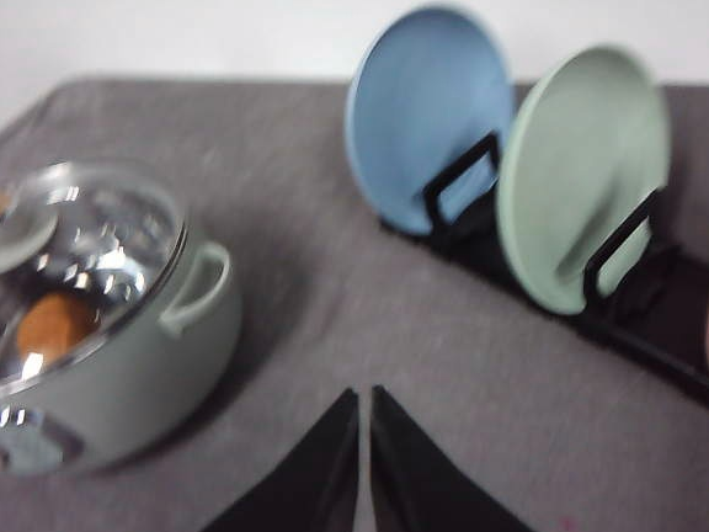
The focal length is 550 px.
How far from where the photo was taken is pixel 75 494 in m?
0.442

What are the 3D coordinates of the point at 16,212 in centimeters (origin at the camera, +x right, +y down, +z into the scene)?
(-23.3, -3.7, 39.1)

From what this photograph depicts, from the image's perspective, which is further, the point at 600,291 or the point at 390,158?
the point at 390,158

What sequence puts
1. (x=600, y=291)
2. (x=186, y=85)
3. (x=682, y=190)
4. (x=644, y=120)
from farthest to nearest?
(x=186, y=85)
(x=682, y=190)
(x=644, y=120)
(x=600, y=291)

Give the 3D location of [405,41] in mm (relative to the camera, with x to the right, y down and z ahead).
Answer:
(44, -192, 479)

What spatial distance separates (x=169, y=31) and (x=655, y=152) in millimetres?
733

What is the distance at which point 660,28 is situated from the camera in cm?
61.5

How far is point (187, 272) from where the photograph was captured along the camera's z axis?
0.411 meters

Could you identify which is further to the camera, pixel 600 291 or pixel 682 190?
pixel 682 190

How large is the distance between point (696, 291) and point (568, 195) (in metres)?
0.135

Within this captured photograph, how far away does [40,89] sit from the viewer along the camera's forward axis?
1016 millimetres

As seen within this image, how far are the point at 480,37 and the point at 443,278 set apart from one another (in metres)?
0.224

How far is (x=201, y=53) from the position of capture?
2.924ft

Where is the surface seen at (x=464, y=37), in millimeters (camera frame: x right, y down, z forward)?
(100, -208, 510)

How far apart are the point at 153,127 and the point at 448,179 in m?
0.519

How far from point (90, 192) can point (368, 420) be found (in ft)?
1.530

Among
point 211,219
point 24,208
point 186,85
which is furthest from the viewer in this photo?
point 186,85

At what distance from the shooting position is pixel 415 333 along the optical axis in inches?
19.09

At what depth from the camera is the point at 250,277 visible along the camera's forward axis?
573mm

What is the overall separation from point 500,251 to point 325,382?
20.2 centimetres

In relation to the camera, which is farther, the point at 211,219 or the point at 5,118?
the point at 5,118

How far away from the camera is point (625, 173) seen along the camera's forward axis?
18.33 inches

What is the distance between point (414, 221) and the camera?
522 millimetres
